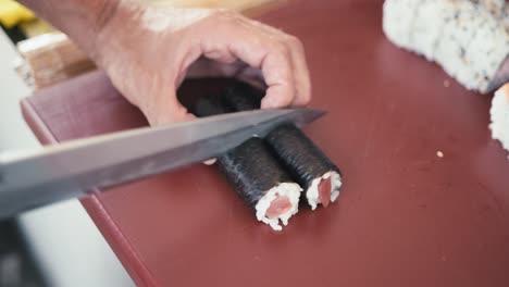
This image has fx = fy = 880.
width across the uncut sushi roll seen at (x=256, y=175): 2.9 centimetres.
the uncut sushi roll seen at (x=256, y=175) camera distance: 49.8 centimetres.
